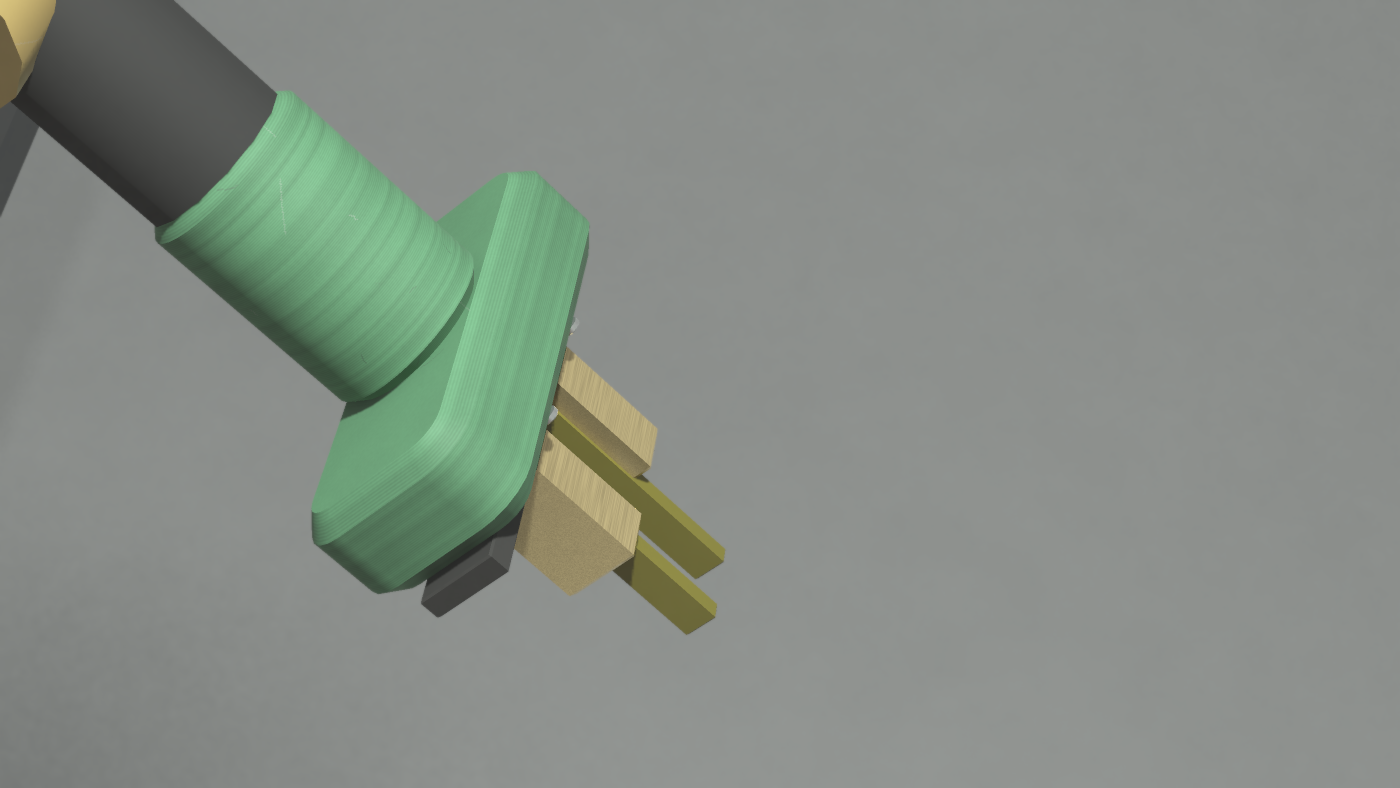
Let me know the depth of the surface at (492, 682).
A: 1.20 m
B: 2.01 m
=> B
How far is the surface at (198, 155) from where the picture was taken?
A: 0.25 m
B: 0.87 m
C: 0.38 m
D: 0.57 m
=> D
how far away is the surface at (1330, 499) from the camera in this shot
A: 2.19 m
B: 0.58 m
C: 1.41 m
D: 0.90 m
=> A
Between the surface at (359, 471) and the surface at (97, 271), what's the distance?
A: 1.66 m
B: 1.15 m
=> A
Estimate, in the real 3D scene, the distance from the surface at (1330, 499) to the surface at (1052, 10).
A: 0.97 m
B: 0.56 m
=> B
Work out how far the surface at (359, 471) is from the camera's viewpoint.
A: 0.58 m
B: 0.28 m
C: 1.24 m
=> A
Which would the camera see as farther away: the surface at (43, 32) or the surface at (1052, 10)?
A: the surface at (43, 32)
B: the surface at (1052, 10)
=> B
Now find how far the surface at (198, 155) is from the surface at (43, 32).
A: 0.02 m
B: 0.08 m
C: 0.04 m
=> C
